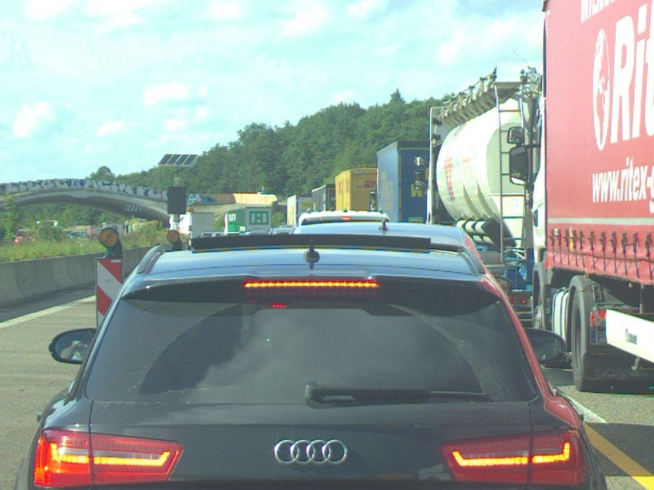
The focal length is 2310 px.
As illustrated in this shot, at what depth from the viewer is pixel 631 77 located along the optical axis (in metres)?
19.1

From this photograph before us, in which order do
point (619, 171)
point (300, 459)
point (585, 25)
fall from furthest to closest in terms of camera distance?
1. point (585, 25)
2. point (619, 171)
3. point (300, 459)

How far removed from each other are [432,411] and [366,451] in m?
0.22

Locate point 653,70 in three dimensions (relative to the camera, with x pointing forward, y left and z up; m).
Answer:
(17.83, -2.52, 1.34)

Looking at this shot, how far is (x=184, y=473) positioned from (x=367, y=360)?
1.99 ft

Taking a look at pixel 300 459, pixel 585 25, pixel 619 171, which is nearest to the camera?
pixel 300 459

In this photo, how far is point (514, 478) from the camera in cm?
643

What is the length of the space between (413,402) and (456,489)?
712 mm

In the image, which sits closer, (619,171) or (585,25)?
(619,171)

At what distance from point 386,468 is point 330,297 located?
26.1 inches

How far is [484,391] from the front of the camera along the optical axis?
265 inches

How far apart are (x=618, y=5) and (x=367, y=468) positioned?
45.5 ft

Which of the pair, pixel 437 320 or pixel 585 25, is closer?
pixel 437 320

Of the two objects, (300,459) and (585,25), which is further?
(585,25)

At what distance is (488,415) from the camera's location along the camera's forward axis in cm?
645

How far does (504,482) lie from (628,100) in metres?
12.4

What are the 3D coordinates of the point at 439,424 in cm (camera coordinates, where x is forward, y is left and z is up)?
(642, -31, -50)

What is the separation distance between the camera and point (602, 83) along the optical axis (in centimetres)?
2091

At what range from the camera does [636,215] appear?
18.6 metres

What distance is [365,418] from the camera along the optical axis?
644 cm

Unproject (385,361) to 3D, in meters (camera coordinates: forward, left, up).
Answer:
(6.48, -0.16, -0.32)

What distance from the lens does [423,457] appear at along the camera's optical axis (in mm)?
6407

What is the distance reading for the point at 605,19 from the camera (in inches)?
810
